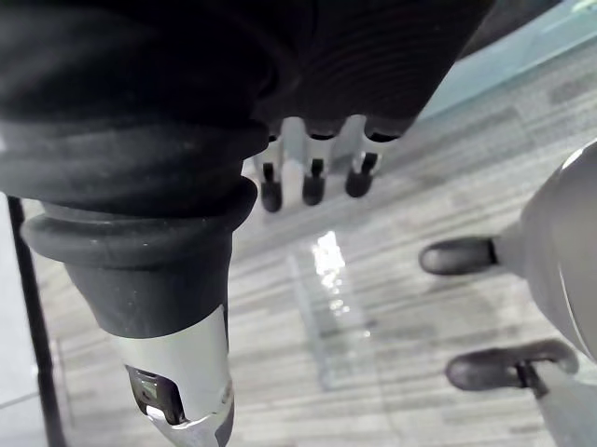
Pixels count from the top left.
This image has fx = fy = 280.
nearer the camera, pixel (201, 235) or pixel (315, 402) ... pixel (201, 235)
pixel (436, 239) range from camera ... 53.4 cm
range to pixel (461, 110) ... 52.4 cm
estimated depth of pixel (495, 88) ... 50.5 cm
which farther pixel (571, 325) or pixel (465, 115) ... pixel (465, 115)
